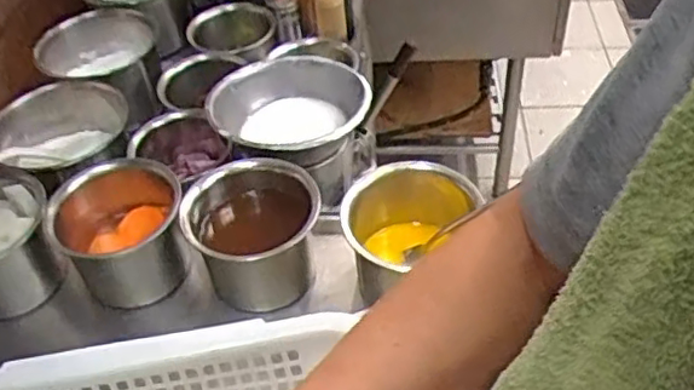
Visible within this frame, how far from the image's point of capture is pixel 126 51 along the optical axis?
3.055ft

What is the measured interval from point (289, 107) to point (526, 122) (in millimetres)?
1168

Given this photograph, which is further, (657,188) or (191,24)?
(191,24)

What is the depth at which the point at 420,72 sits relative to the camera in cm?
140.1

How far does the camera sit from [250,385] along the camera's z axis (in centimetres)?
49.3

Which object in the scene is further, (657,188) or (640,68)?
(640,68)

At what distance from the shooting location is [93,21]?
0.875m

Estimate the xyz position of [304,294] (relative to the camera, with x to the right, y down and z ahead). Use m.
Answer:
(-0.037, 0.086, 0.630)

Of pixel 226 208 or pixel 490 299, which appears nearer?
pixel 490 299

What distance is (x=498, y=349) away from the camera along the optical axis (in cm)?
36.7

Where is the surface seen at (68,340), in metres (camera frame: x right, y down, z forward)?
(-0.254, 0.133, 0.664)

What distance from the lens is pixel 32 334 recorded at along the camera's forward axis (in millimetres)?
646

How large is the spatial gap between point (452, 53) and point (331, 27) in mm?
467

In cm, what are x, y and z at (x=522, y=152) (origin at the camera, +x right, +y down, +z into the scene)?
(44.9, -11.0, 185.7)

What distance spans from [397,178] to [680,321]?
0.418 metres

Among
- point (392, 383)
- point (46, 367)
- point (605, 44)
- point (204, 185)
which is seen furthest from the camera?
point (605, 44)

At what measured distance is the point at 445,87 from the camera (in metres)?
1.477

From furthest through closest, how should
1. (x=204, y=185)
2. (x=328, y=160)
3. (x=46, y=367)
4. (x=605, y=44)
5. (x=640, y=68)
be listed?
(x=605, y=44) → (x=328, y=160) → (x=204, y=185) → (x=46, y=367) → (x=640, y=68)

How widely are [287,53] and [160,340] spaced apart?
0.446m

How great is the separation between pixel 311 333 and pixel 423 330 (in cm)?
13.3

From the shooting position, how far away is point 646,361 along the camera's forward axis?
0.213 metres

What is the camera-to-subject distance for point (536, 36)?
1441 millimetres

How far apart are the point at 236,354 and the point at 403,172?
22.0 cm
